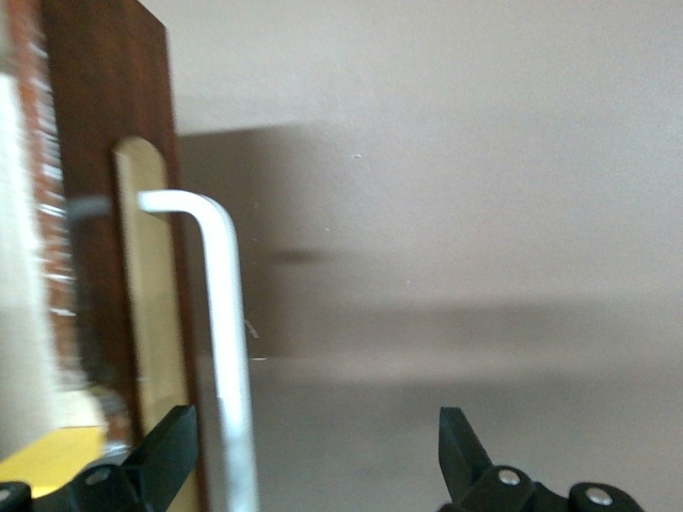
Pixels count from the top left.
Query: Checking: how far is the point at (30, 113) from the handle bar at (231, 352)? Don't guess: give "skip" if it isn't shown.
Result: 0.100 m
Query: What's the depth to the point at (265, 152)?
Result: 0.298 m
